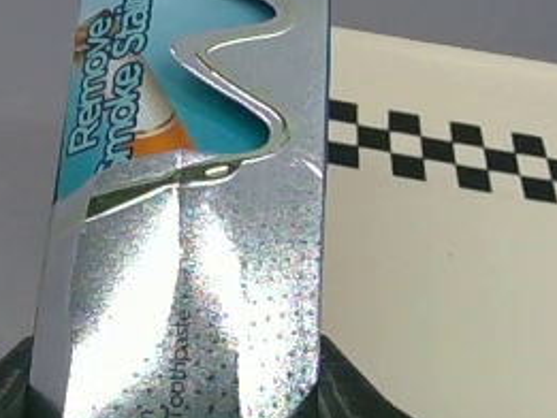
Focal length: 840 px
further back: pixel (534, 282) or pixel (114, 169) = pixel (534, 282)
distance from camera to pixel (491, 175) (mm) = 314
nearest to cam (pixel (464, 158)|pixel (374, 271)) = pixel (374, 271)
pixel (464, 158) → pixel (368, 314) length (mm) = 93
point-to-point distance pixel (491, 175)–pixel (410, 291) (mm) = 73
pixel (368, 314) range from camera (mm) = 252
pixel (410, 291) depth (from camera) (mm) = 262
